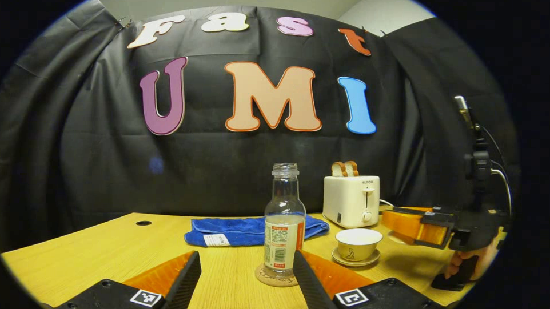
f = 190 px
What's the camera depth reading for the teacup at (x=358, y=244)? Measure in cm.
22.6

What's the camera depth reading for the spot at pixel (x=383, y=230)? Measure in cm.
37.7

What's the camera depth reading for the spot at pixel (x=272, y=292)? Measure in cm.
17.6

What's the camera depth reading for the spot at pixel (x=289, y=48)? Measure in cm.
66.7

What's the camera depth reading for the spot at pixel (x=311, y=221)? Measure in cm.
45.4

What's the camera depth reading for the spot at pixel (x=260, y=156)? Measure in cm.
60.3

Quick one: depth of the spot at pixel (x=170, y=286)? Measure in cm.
6.0

